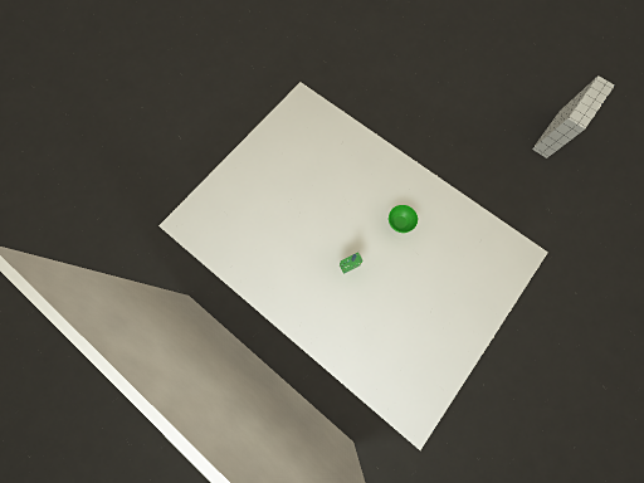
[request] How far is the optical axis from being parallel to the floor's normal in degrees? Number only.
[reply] 15
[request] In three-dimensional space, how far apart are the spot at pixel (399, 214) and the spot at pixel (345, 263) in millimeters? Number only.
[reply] 272
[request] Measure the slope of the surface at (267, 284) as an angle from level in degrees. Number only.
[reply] 0
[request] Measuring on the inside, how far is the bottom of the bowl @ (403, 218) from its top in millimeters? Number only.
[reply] 37
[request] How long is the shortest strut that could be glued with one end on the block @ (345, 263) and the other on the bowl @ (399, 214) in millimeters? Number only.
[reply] 146
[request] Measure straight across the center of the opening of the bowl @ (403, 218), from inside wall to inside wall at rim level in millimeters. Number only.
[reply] 92
